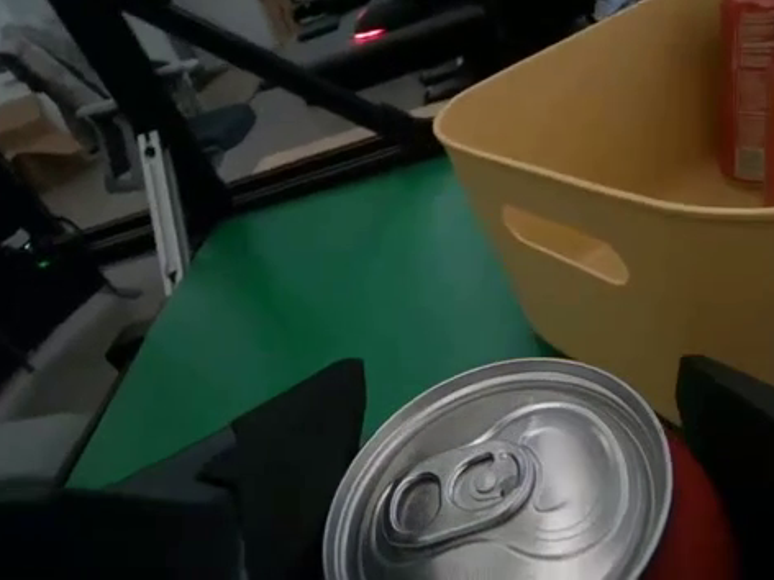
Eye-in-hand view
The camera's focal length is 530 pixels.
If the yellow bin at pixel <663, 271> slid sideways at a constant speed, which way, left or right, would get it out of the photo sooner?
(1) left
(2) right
2
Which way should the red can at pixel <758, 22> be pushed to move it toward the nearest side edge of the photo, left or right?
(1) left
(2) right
2
